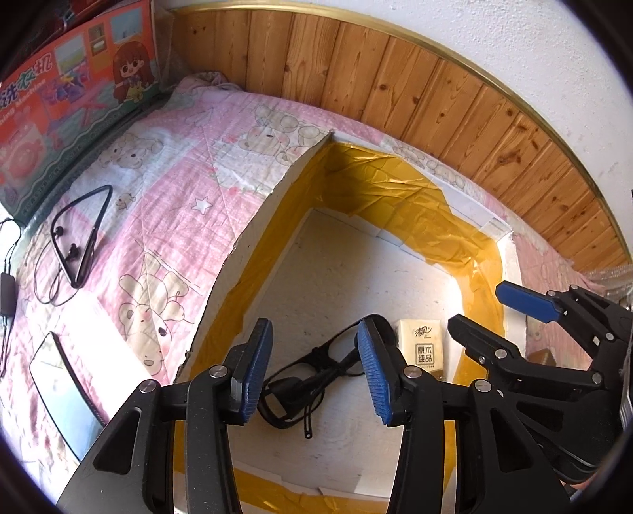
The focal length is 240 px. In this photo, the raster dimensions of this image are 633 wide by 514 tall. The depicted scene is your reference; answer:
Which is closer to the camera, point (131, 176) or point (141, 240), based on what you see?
point (141, 240)

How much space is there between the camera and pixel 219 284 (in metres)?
0.128

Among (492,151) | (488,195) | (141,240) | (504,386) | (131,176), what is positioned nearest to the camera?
(504,386)

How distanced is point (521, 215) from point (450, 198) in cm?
43.6

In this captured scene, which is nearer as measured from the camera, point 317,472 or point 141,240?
point 317,472

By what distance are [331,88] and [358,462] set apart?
22.96 inches

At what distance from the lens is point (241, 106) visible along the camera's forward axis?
0.386m

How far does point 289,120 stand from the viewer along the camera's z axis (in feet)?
1.287

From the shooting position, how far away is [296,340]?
0.229 metres

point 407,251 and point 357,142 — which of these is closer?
point 357,142

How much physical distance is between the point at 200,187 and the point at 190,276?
0.132 meters

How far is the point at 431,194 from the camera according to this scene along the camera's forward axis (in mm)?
220

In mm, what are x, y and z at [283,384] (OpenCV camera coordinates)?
(-25, 103, 186)

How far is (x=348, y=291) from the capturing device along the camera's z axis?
262 mm

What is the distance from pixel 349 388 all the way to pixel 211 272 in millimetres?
187

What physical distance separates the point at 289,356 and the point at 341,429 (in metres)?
0.091

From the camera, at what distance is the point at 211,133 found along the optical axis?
13.82 inches

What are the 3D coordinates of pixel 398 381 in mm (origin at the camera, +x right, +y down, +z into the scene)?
(29, 40, 72)

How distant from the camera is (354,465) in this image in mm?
176

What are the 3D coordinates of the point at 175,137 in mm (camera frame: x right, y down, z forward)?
(-241, -217, 337)

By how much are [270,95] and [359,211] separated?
1.245 ft

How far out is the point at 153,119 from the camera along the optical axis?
0.354 metres

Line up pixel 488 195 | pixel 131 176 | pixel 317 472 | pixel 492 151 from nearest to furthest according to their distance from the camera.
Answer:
pixel 317 472 → pixel 131 176 → pixel 492 151 → pixel 488 195
